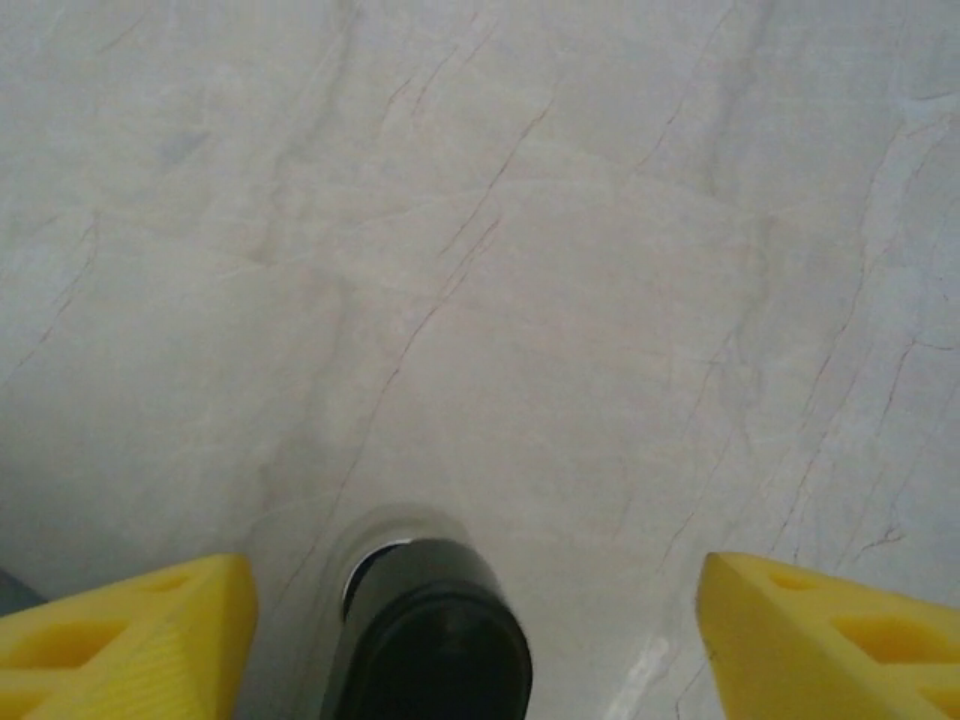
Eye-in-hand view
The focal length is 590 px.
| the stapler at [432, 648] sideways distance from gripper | left by 0.006 m |
